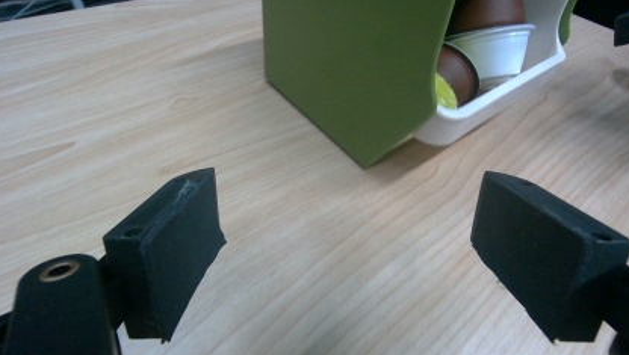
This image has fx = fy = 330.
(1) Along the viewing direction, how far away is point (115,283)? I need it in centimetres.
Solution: 6.3
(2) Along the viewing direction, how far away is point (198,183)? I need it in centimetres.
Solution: 8.6
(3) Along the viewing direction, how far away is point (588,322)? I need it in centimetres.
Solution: 6.5
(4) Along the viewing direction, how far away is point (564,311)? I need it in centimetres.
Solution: 6.6
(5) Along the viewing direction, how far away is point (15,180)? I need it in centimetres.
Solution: 18.5
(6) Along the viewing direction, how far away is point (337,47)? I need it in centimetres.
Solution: 18.2
